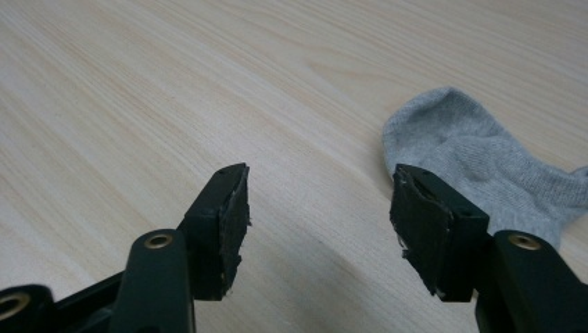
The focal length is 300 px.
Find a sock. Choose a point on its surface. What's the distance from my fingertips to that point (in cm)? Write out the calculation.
Where the fingertips would meet: at (317, 183), depth ≈ 11.2 cm
Sock: at (445, 138), depth ≈ 16.3 cm
Ahead = object depth - fingertip depth = 16.3 - 11.2 = 5.1 cm
Right of the fingertips ≈ 7.4 cm
Down from the fingertips ≈ -2.2 cm
Straight-line distance = √(ahead² + right² + down²) = √(5.1² + 7.4² + (-2.2)²) = 9.3 cm
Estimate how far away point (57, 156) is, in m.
0.15
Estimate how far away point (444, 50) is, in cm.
22.0
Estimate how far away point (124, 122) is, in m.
0.16
